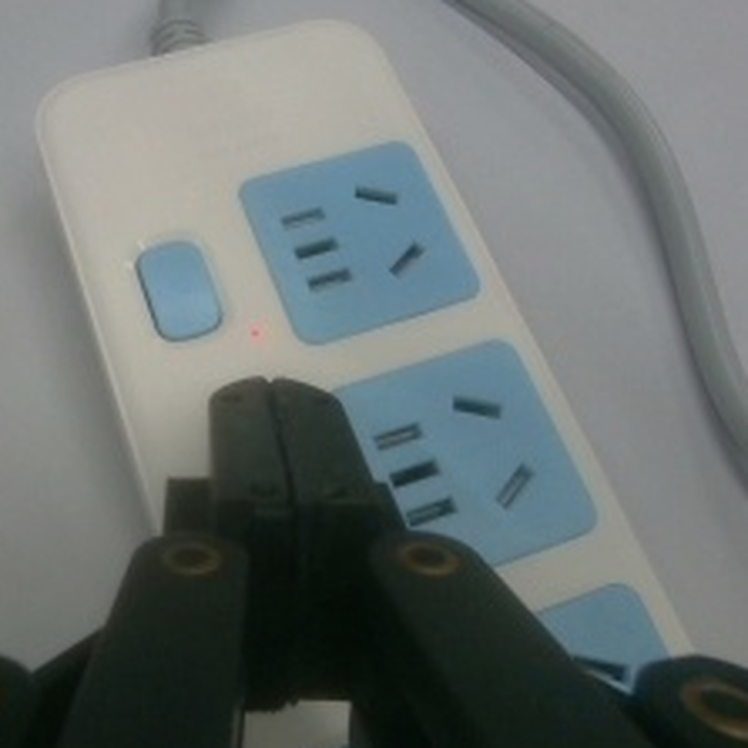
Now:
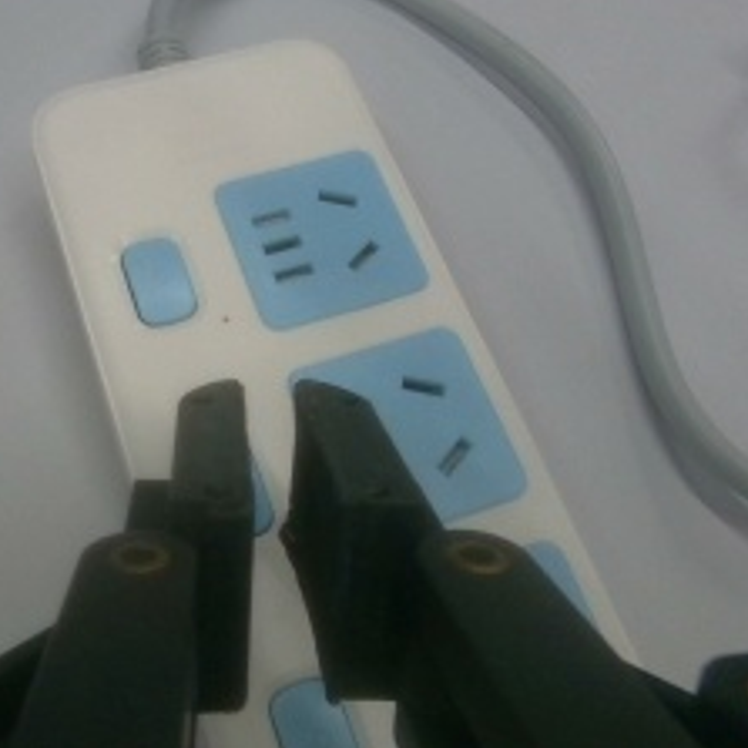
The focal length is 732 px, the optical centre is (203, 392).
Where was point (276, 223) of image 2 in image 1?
[309, 223]
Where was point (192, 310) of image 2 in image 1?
[217, 322]
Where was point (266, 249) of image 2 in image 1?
[299, 253]
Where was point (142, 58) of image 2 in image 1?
[156, 42]
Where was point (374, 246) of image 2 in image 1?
[418, 249]
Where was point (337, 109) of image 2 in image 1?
[372, 96]
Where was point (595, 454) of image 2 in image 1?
[655, 475]
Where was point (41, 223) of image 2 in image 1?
[46, 223]
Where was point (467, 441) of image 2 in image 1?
[528, 468]
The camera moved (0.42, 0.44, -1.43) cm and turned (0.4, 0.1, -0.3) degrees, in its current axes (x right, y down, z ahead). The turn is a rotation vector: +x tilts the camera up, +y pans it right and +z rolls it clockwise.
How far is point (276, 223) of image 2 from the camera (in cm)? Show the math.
In image 1: (309, 223)
Lens distortion: small
With the camera's turn undone = (309, 223) rotated by (-0.4, -0.1, 0.3) degrees = (308, 229)
Shift in x = 308 - 276 = 32 px
Pixels from centre = 308 - 203 = 105 px
Depth = (focal length · move right - pixels from centre · move ahead) / shift = (732 · 0.42 - 105 · (-1.43)) / 32 = (307.44 - (-150.15)) / 32 = 457.59 / 32 = 14.3 cm
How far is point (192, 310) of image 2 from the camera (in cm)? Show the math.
In image 1: (217, 322)
Lens distortion: small
With the camera's turn undone = (217, 322) rotated by (-0.4, -0.1, 0.3) degrees = (216, 327)
Shift in x = 216 - 192 = 24 px
Pixels from centre = 216 - 203 = 13 px
Depth = (focal length · move right - pixels from centre · move ahead) / shift = (732 · 0.42 - 13 · (-1.43)) / 24 = (307.44 - (-18.59)) / 24 = 326.03 / 24 = 13.6 cm
